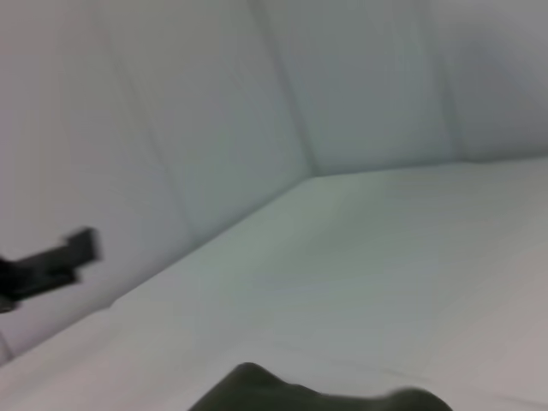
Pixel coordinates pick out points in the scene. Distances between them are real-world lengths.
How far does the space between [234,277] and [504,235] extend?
396mm

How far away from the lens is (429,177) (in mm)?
969

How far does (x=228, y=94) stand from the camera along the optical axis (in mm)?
1076

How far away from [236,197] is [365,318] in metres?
0.580

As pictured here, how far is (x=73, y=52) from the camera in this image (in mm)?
863

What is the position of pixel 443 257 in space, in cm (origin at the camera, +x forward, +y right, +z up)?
(65.3, 20.6, -6.3)

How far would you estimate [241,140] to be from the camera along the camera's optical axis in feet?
3.627

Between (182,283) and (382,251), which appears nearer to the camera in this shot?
(382,251)

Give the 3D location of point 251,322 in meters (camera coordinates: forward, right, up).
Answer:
(0.653, -0.035, -0.145)

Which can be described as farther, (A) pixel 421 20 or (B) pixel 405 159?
(B) pixel 405 159

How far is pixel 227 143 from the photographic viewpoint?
3.541 ft

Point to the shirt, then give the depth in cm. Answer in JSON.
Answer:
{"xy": [300, 395], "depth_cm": 48.3}

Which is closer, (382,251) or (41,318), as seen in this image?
(382,251)

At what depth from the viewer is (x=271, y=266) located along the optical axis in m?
0.809

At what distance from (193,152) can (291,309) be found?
0.479 meters

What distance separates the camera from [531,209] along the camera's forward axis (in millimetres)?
702

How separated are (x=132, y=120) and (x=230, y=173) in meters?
0.239

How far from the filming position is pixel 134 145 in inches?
36.97
